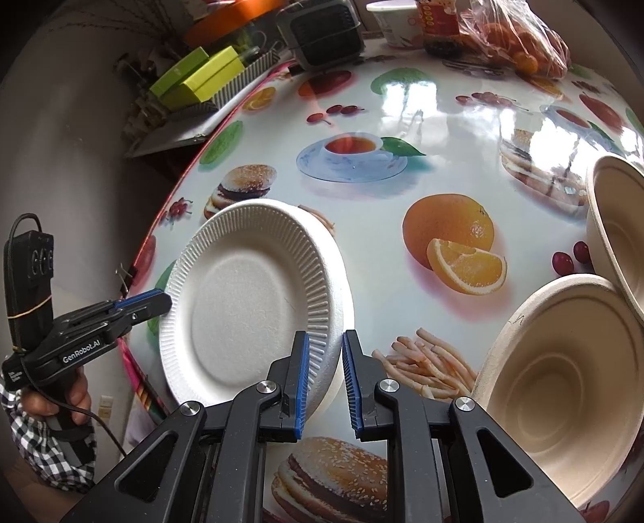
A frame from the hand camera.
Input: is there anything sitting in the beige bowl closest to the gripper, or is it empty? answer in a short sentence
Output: the bowl is empty.
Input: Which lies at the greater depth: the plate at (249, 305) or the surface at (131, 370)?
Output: The surface at (131, 370).
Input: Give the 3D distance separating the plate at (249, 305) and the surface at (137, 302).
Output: 104 millimetres.
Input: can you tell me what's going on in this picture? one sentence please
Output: black gripper jaws reach over a table with a food-print cover that holds white plates and beige bowls, while a person holds another gripper device on the left.
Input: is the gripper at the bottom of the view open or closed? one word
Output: open
